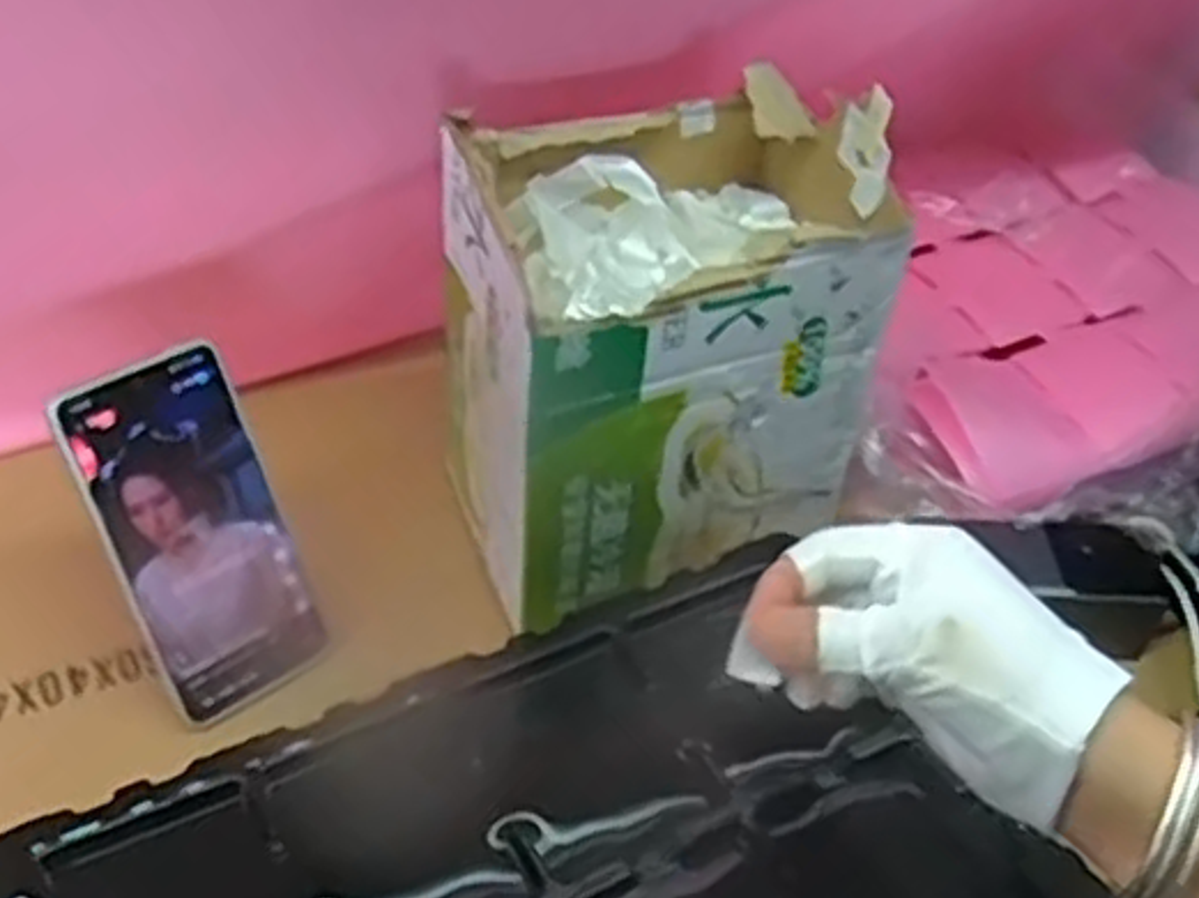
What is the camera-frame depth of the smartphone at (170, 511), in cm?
58.9
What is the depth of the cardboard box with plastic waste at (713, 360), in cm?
63.4
